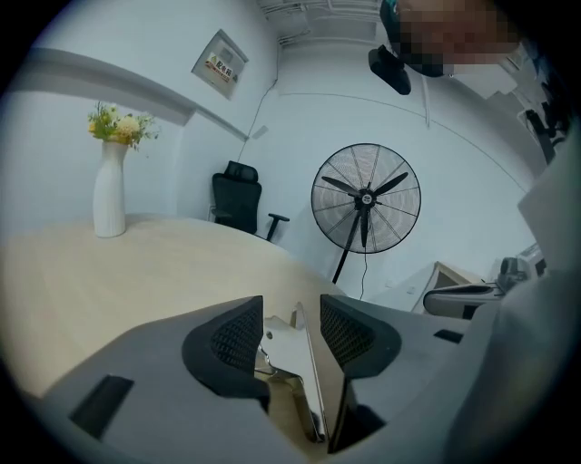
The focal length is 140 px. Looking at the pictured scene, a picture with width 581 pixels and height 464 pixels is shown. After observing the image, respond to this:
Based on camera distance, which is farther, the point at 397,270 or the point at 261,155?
the point at 261,155

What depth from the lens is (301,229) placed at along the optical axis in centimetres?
144.7

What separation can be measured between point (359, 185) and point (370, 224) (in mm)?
300

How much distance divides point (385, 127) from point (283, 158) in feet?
3.703

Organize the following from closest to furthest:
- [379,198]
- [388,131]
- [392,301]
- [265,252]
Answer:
[265,252]
[379,198]
[388,131]
[392,301]

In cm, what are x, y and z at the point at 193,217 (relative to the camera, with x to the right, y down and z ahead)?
(-90.3, -11.1, 112.2)

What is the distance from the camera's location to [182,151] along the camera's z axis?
82.7cm

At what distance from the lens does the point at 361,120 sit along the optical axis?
1093mm

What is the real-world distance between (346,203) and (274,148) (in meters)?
1.023

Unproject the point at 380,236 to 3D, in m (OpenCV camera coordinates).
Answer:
(0.669, 0.054, 0.907)

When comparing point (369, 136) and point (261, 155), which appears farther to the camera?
point (261, 155)

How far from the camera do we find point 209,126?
0.918 meters

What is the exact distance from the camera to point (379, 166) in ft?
2.686

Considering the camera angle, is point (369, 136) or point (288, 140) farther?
point (288, 140)

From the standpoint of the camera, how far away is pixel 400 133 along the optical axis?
0.991m

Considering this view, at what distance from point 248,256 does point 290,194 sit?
115.0cm

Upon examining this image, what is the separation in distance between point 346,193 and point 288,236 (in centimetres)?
78.5

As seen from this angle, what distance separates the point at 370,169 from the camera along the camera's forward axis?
849 mm

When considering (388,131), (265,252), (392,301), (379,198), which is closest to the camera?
(265,252)

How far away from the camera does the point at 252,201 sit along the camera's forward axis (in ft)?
4.708

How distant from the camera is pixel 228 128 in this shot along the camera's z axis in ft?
3.615

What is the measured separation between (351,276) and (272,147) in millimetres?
1670

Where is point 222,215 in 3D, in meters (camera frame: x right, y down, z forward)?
(-0.445, -0.090, 0.844)
